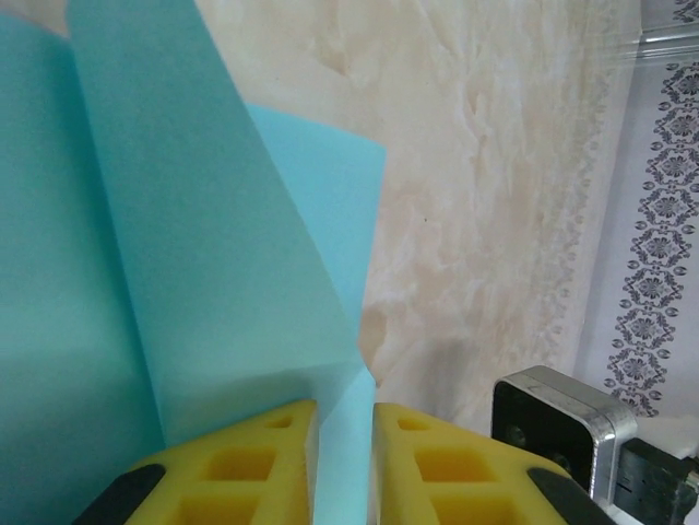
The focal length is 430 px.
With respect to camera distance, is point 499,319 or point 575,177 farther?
point 575,177

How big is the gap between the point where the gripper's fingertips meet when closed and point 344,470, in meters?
0.029

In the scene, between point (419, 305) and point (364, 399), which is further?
point (419, 305)

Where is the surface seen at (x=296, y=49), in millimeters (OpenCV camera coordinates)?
(-10, -45, 89)

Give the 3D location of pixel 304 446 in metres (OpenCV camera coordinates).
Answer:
(-0.006, 0.031, 0.073)

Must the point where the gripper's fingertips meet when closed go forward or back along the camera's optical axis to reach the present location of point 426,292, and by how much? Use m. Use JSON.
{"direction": "forward", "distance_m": 0.066}

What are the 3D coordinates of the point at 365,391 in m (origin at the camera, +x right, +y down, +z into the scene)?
(0.006, 0.032, 0.110)

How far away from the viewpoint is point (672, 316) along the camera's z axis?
597 millimetres

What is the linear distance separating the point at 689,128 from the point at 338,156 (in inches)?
28.89

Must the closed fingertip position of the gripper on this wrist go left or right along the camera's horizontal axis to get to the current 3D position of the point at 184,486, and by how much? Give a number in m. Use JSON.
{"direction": "left", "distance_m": 0.023}

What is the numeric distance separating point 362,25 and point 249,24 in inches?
1.45

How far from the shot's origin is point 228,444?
72 millimetres

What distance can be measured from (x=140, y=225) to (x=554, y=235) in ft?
1.099

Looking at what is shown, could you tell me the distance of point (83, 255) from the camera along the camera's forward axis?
6.2cm

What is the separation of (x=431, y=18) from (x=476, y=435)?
0.393 ft

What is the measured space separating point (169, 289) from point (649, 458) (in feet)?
0.472

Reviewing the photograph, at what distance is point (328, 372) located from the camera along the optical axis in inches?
3.76

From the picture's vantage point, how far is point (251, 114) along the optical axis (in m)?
0.081

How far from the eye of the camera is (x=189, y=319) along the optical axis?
0.232 feet

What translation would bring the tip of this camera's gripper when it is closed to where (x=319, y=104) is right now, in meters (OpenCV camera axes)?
(-0.006, -0.071, 0.003)

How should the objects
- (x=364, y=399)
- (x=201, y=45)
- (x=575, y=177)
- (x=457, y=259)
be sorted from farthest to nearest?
1. (x=575, y=177)
2. (x=457, y=259)
3. (x=364, y=399)
4. (x=201, y=45)

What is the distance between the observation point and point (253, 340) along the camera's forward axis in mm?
79

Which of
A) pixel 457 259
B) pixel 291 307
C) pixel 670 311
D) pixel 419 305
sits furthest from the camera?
pixel 670 311

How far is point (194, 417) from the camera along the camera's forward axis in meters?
0.076

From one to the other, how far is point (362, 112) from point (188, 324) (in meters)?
0.070

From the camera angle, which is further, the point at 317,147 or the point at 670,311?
the point at 670,311

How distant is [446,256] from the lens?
0.553 feet
